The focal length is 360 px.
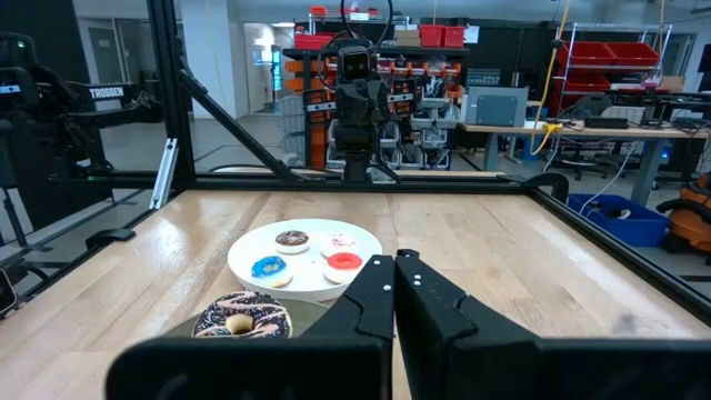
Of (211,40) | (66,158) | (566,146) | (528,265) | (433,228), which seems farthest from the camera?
(211,40)

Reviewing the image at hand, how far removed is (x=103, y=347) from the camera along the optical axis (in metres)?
0.325

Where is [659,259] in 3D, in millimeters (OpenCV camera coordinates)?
(1786, 342, 2098)

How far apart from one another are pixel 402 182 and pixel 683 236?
7.478ft

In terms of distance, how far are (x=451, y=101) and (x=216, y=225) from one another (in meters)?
1.884

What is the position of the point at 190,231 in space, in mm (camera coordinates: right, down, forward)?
(-258, 47, 560)

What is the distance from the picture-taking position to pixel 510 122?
2163mm

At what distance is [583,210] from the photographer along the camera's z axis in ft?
7.651

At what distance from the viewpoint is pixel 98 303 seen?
15.17 inches

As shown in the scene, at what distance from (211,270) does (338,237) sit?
6.61 inches

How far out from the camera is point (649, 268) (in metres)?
0.447

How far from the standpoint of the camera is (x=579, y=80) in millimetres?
3266

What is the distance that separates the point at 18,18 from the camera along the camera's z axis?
2072 millimetres

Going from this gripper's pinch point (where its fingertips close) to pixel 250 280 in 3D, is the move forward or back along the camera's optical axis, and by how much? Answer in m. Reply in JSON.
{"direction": "forward", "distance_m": 0.288}

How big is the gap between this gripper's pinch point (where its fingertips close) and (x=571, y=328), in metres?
0.336

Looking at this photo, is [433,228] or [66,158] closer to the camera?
[433,228]

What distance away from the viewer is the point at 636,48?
3186 mm

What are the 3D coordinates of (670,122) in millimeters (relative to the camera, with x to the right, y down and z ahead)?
(2288, -572, 2594)

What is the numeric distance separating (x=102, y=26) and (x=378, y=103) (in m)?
5.058

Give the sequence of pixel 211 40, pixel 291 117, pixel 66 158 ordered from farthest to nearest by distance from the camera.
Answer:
1. pixel 211 40
2. pixel 291 117
3. pixel 66 158

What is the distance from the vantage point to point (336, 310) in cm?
6.8

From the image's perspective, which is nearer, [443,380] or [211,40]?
[443,380]

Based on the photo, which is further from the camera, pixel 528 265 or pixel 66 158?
pixel 66 158

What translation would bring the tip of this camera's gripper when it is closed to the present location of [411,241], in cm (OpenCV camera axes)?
(7.1, 4.1, 42.3)

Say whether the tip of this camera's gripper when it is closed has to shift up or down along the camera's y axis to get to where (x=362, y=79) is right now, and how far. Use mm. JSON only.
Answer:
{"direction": "up", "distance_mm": 215}

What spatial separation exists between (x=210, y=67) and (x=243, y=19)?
0.716 m

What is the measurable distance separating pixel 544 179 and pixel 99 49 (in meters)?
5.130
